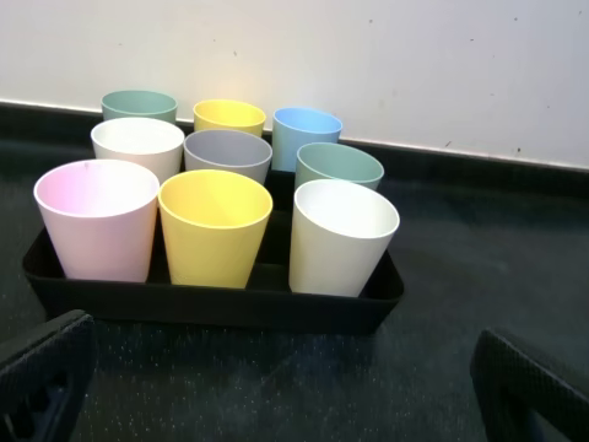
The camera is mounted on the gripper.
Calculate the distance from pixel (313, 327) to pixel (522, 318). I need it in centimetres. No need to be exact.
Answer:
19 centimetres.
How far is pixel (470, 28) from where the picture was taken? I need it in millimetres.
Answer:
447 millimetres.
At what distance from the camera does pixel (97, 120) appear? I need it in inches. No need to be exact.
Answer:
18 inches.
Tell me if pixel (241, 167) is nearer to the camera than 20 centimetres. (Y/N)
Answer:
N.
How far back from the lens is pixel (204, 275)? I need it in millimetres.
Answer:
257 millimetres.
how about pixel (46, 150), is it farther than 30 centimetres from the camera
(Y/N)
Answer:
Y.
